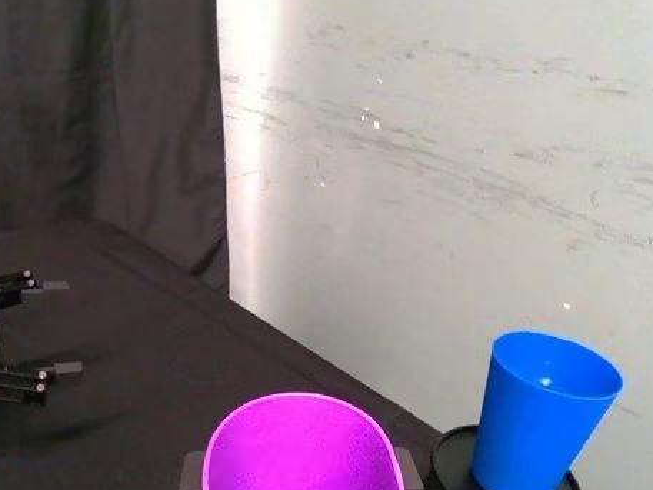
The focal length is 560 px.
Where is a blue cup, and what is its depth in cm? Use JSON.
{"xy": [519, 433], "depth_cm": 28.5}
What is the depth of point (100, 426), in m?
0.474
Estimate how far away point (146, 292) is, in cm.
68.9
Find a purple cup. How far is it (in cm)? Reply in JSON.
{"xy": [303, 482], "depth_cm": 17.2}
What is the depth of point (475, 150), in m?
0.687
